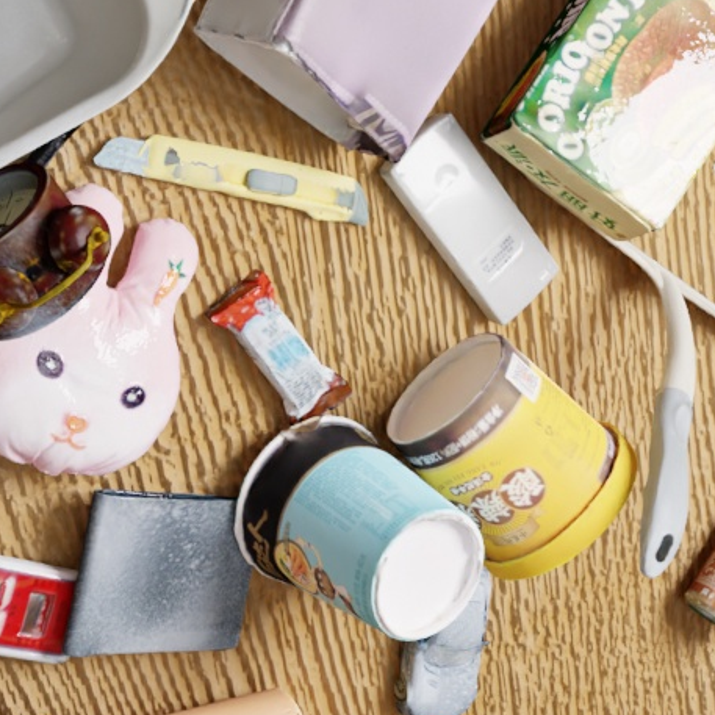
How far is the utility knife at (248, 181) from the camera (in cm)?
83.0
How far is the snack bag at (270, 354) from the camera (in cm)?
85.0
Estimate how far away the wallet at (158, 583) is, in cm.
84.1
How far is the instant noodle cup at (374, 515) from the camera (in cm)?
83.1
